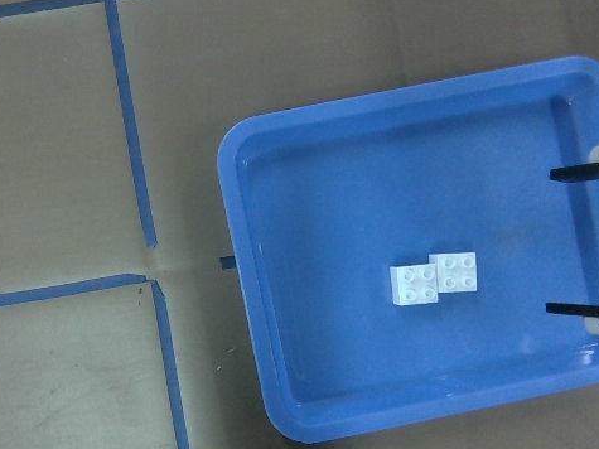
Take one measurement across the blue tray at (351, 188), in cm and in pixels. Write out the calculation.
True span: about 26.5 cm
Edges: (410, 87), (473, 409)
Span in pixels = sqrt((473 - 410)^2 + (409 - 87)^2) = 328 px
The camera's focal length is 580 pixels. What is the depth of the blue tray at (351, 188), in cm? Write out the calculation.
Distance from the camera = focal length * true span / span in pixels = 580 * 26.5 / 328 = 46.9 cm
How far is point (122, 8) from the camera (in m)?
0.49
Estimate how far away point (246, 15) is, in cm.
49.6
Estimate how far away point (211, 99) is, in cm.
49.5
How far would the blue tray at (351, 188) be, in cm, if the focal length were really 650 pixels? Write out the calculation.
Distance from the camera = focal length * true span / span in pixels = 650 * 26.5 / 328 = 52.5 cm
